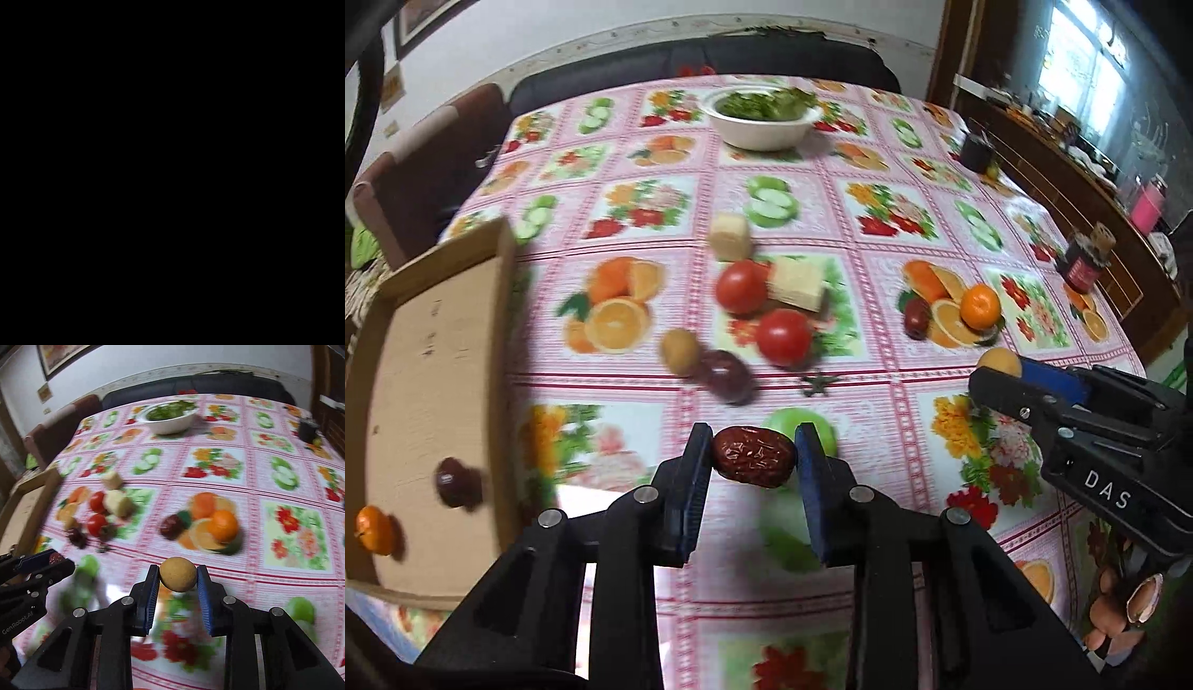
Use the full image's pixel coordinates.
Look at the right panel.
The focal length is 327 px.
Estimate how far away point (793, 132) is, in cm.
30.8
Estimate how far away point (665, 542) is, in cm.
6.7
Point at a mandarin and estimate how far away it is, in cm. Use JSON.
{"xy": [979, 305], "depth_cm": 19.3}
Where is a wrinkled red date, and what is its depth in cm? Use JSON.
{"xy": [755, 456], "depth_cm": 10.9}
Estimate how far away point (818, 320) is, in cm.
21.0
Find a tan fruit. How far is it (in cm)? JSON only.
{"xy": [679, 349], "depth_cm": 16.8}
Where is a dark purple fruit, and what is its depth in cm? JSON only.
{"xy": [727, 377], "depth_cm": 16.2}
